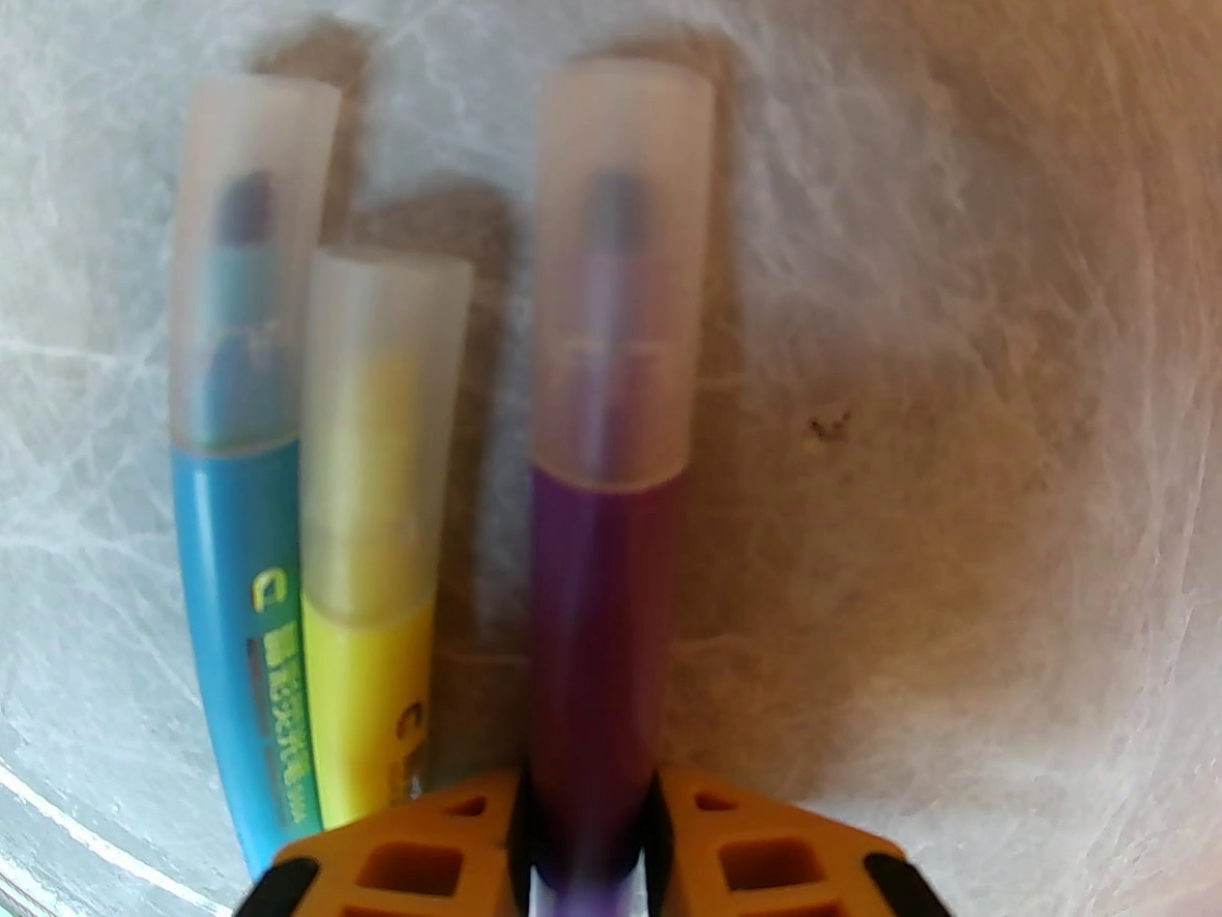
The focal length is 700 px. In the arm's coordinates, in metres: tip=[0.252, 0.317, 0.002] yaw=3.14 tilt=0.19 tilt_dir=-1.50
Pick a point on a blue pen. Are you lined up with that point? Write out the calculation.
Blue pen: at (236, 582)
Going straight down, the gripper lands at: (589, 772)
Gap right in the image ≈ -0.038 m
Gap up in the image ≈ 0.038 m
Image right, in the arm's axes = (cos(yaw), sin(yaw)) = (cos(3.14), sin(3.14)) = (-1.000, 0.002)
Image up, in the arm's axes = (-sin(yaw), cos(yaw)) = (-0.002, -1.000)
Move = gap right × image right + gap up × image up = -0.038 × (-1.000, 0.002) + 0.038 × (-0.002, -1.000) = (0.038, -0.038) m
Target = tip + move = (0.252, 0.317) + (0.038, -0.038) = (0.290, 0.279) m
Length of the move = √(0.038² + (-0.038)²) = 0.054 m
Lined up (within 0.02 m)? 0.054 ≥ 0.02, so no
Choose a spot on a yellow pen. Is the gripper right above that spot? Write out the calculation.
Yellow pen: at (364, 685)
Going straight down, the gripper lands at: (589, 772)
Gap right in the image ≈ -0.025 m
Gap up in the image ≈ 0.025 m
Image right, in the arm's axes = (cos(yaw), sin(yaw)) = (cos(3.14), sin(3.14)) = (-1.000, 0.002)
Image up, in the arm's axes = (-sin(yaw), cos(yaw)) = (-0.002, -1.000)
Move = gap right × image right + gap up × image up = -0.025 × (-1.000, 0.002) + 0.025 × (-0.002, -1.000) = (0.025, -0.025) m
Target = tip + move = (0.252, 0.317) + (0.025, -0.025) = (0.277, 0.292) m
Length of the move = √(0.025² + (-0.025)²) = 0.035 m
Lined up (within 0.02 m)? 0.035 ≥ 0.02, so no
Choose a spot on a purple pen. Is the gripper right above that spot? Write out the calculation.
Purple pen: at (603, 600)
Going straight down, the gripper lands at: (589, 772)
Gap right in the image ≈ 0.001 m
Gap up in the image ≈ 0.037 m
Image right, in the arm's axes = (cos(yaw), sin(yaw)) = (cos(3.14), sin(3.14)) = (-1.000, 0.002)
Image up, in the arm's axes = (-sin(yaw), cos(yaw)) = (-0.002, -1.000)
Move = gap right × image right + gap up × image up = 0.001 × (-1.000, 0.002) + 0.037 × (-0.002, -1.000) = (-0.001, -0.037) m
Target = tip + move = (0.252, 0.317) + (-0.001, -0.037) = (0.251, 0.280) m
Length of the move = √((-0.001)² + (-0.037)²) = 0.037 m
Lined up (within 0.02 m)? 0.037 ≥ 0.02, so no
